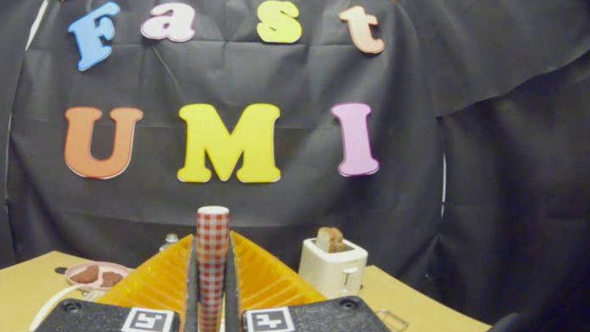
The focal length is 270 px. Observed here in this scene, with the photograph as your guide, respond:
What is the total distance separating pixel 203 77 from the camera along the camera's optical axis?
866mm

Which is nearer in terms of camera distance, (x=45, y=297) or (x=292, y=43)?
(x=45, y=297)

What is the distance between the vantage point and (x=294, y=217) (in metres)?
0.902

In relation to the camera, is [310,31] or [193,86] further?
[310,31]

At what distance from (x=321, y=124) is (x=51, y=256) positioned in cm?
109.8

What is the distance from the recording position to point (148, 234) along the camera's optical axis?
2.543 ft

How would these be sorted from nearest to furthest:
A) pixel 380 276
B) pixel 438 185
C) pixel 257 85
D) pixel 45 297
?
1. pixel 45 297
2. pixel 380 276
3. pixel 257 85
4. pixel 438 185

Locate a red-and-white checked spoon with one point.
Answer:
[211,264]

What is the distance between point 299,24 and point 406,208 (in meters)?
0.945

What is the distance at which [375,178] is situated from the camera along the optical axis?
992 millimetres

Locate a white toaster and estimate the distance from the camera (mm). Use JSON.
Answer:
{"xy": [334, 266], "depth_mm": 599}

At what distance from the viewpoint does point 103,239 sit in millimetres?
724

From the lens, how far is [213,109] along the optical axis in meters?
0.871

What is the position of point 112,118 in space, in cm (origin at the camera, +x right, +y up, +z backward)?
(-61.9, 17.5, -76.4)

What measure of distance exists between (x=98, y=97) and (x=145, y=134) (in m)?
0.254

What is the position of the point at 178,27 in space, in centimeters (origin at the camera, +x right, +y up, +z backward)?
(-42.4, 61.6, -84.5)

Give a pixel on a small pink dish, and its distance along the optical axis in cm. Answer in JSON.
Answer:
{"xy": [96, 274], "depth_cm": 55.4}

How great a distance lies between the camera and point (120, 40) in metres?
0.780

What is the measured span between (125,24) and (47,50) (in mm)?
379

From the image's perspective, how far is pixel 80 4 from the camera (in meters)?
0.708
